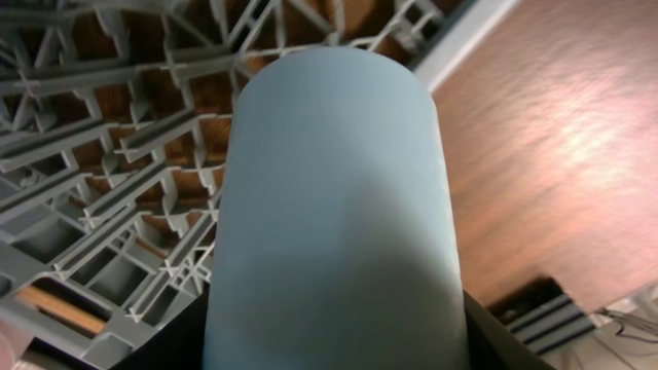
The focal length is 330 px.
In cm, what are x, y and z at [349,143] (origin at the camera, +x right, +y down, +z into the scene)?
(0.5, -1.0, 7.9)

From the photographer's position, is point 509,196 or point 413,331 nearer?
point 413,331

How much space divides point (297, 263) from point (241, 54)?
0.198m

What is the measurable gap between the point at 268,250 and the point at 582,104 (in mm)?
274

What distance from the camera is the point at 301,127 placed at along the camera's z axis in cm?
8.1

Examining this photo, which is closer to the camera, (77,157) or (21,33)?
(21,33)

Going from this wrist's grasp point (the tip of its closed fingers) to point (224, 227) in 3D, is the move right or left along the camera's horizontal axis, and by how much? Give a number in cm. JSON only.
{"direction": "left", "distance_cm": 2.5}

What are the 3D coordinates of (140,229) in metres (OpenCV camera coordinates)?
(-0.162, 0.040, 0.289)

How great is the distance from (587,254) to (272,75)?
1.083ft

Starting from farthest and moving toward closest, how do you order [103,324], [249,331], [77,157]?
[103,324], [77,157], [249,331]

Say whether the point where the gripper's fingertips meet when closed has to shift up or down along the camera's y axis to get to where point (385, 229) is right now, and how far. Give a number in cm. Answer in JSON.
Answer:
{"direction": "up", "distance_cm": 2.5}

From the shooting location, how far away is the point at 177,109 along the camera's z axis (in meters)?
0.254

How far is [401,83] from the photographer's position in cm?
9.3

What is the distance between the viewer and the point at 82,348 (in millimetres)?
352

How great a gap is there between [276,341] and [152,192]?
256 mm

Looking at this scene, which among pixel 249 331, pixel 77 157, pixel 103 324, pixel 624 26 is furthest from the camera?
pixel 103 324

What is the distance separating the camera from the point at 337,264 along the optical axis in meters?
0.070

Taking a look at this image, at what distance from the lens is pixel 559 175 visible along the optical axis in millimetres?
268

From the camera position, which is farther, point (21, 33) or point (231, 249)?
point (21, 33)

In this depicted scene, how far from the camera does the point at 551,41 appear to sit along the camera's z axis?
0.230 m

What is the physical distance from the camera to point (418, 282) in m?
0.073

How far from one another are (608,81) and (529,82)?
5.3 centimetres

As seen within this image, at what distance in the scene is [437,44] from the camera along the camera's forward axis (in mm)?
214

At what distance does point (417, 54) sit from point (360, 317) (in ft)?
0.660

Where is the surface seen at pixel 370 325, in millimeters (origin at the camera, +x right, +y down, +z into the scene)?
(9, 28, 66)

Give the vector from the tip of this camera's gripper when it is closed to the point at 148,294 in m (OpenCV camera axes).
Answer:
(-0.145, 0.055, 0.175)

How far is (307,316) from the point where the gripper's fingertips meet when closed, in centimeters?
3.0
